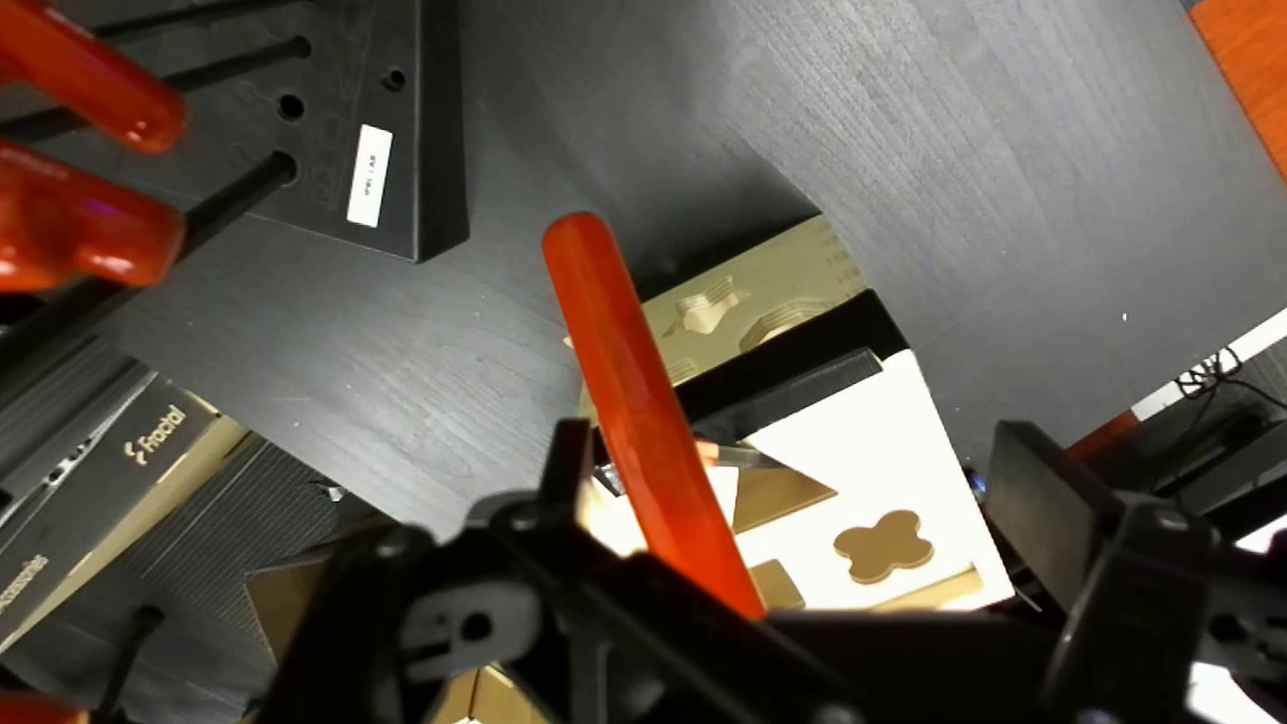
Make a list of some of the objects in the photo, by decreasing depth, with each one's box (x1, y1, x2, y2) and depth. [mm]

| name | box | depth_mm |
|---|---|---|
| black tool rack | [0, 0, 469, 457] | 319 |
| gold embossed box | [580, 217, 1014, 609] | 296 |
| red screwdriver | [0, 0, 186, 153] | 136 |
| red screwdriver | [0, 140, 185, 292] | 116 |

